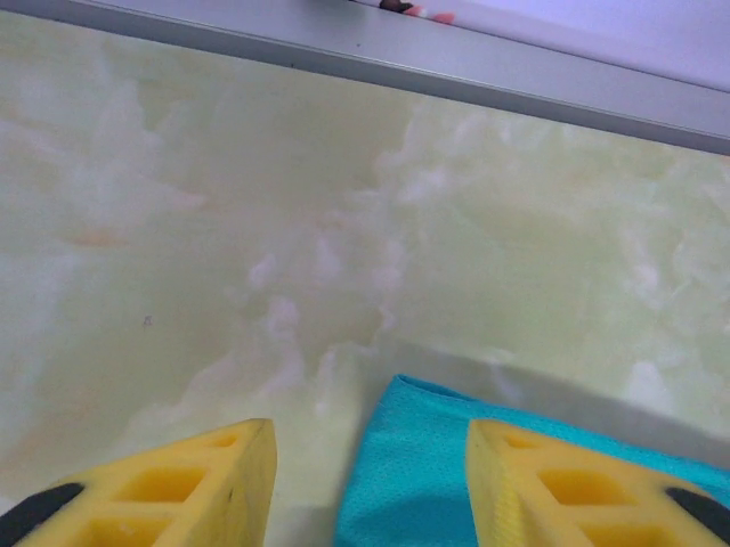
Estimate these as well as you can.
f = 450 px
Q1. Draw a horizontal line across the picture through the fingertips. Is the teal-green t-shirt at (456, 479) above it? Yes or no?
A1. No

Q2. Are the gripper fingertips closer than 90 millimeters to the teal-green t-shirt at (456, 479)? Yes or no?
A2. Yes

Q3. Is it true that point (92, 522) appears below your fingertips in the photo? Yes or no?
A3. Yes

